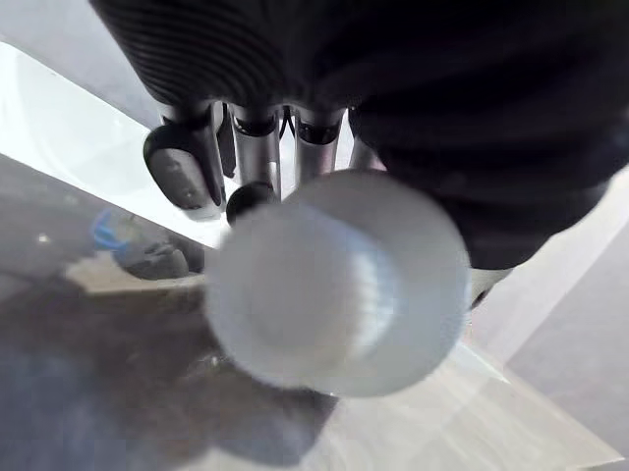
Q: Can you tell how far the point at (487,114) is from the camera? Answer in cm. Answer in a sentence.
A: The depth is 4.5 centimetres.
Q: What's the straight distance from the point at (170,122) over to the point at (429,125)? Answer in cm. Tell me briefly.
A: Somewhere around 8.3 centimetres.
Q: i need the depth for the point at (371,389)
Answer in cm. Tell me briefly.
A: 6.5 centimetres.
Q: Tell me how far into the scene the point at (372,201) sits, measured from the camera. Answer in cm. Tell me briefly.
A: Depth: 7.2 centimetres.
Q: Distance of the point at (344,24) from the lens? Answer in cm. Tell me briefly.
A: Roughly 4.6 centimetres.
